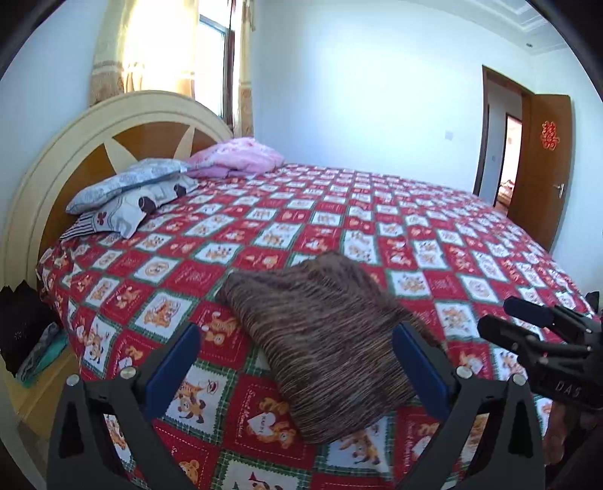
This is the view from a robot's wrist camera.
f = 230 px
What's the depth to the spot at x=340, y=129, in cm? About 205.7 centimeters from the camera.
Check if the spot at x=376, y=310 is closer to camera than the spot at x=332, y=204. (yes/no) Yes.
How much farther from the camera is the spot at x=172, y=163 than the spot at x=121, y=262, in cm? It's 36.7 centimeters farther away.
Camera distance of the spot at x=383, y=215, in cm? It's 70.9 centimeters away.
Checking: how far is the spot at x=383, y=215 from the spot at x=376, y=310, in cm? Close to 50.8 centimeters.
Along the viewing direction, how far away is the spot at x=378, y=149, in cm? Depth: 206.7 centimeters.
